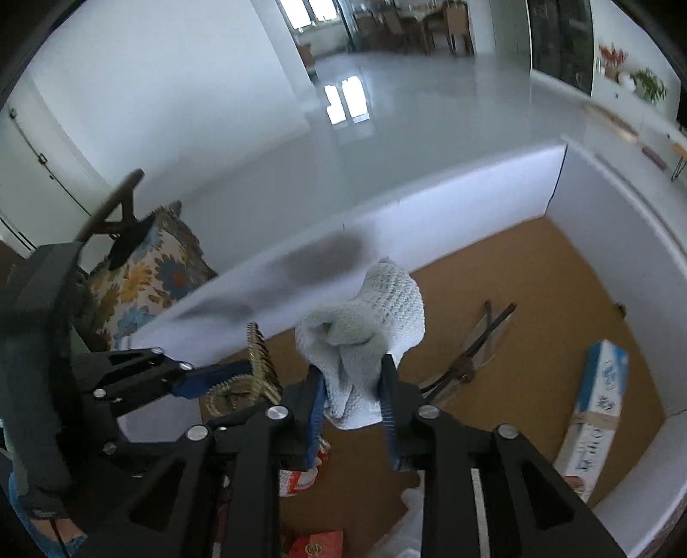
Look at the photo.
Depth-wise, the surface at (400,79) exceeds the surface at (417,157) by 2.5 feet.
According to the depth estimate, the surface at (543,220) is 0.7 feet from the camera.
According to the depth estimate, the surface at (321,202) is 4.2 feet from the camera.
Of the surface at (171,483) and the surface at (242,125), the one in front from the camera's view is the surface at (171,483).
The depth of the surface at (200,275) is 2.4 feet.
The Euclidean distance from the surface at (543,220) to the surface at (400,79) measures 9.5 feet.
